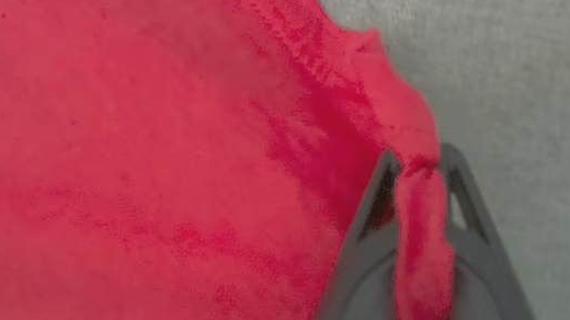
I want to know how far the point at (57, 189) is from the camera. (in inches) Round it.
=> 6 inches.
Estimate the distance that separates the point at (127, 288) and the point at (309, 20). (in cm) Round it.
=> 9 centimeters.
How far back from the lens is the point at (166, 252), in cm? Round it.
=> 15 centimeters.
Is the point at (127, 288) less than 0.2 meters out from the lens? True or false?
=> True.
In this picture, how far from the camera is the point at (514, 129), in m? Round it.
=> 0.13 meters.
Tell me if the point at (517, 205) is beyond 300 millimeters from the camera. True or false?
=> False.
